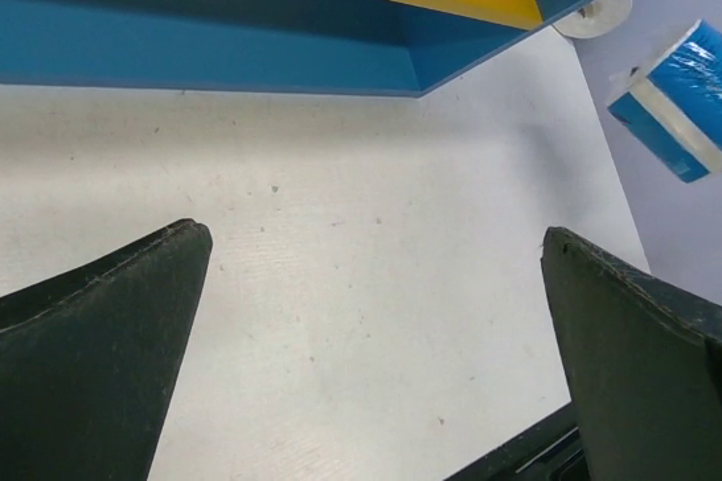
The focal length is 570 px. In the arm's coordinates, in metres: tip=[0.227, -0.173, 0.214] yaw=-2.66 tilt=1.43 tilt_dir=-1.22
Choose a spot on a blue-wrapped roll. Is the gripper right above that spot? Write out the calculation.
Blue-wrapped roll: at (681, 107)
Spot straight below the gripper: (94, 345)
Gap right in the image ≈ 0.342 m
Gap up in the image ≈ 0.214 m
Image right, in the arm's axes = (cos(yaw), sin(yaw)) = (cos(-2.66), sin(-2.66)) = (-0.886, -0.463)
Image up, in the arm's axes = (-sin(yaw), cos(yaw)) = (0.463, -0.886)
Move = gap right × image right + gap up × image up = 0.342 × (-0.886, -0.463) + 0.214 × (0.463, -0.886) = (-0.204, -0.348) m
Target = tip + move = (0.227, -0.173) + (-0.204, -0.348) = (0.023, -0.521) m
Length of the move = √((-0.204)² + (-0.348)²) = 0.403 m
Lined up (within 0.02 m)? 0.403 ≥ 0.02, so no
